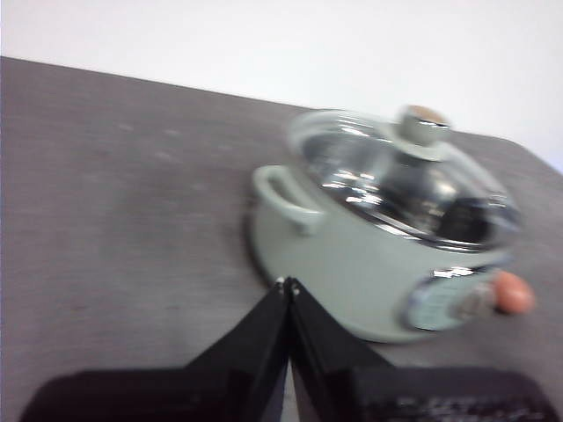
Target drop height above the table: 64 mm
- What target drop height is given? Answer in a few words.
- 64 mm above the table
- Report the depth value at the table at (x=113, y=175). Measure in metres.
- roughly 0.490 meters
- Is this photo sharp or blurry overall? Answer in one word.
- Blurry
- does the pot at (x=352, y=265) sit further than 0.75 meters away from the lens
- no
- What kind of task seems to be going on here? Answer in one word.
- Cooking
- Estimate depth: the point at (x=44, y=267). Measure in metres.
- roughly 0.352 meters
- Distance of the point at (x=193, y=87) from the lens in metres?
- roughly 0.789 meters
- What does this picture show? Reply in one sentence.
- A pale green pot with a clear lid sits on a dark grey surface, with a small reddish object beside it and a dark gripper at the bottom of the view.
